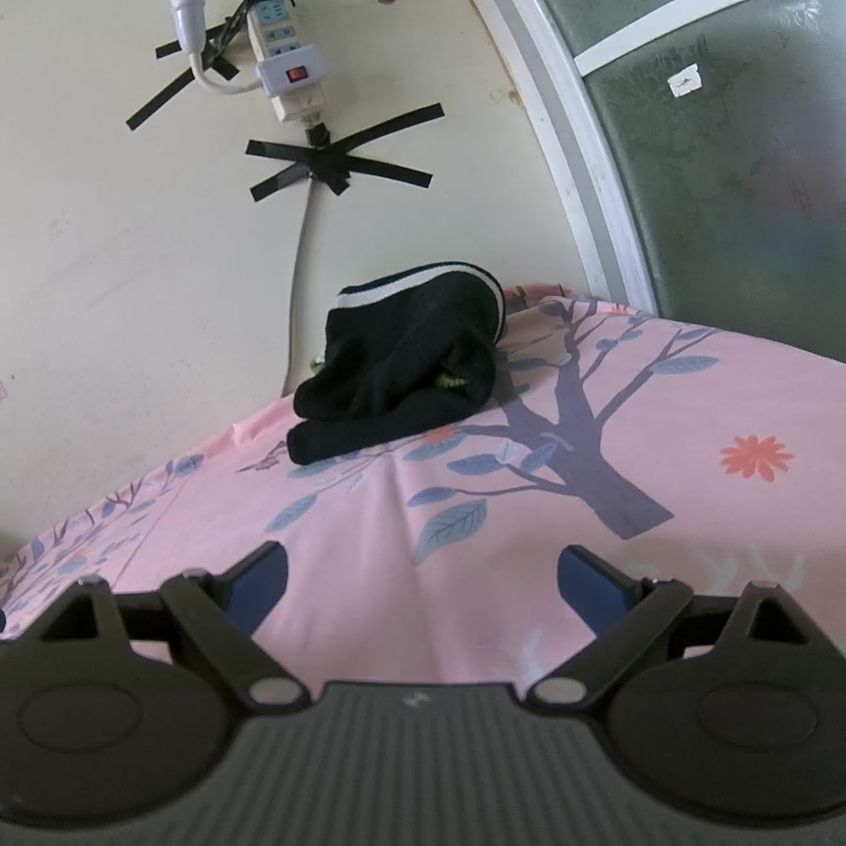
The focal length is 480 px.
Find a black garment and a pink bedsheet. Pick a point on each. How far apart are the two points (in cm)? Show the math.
Black garment: pixel (359, 403), depth ≈ 36.6 cm
Pink bedsheet: pixel (714, 459), depth ≈ 18.3 cm
Gap across the image ≈ 17.8 cm
Depth gap = 36.6 - 18.3 = 18.3 cm
Total distance = √(gap across the image² + depth gap²) = √(17.8² + 18.3²) = 25.5 cm
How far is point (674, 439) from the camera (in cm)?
20.8
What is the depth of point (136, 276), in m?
0.46
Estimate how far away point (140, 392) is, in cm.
49.8
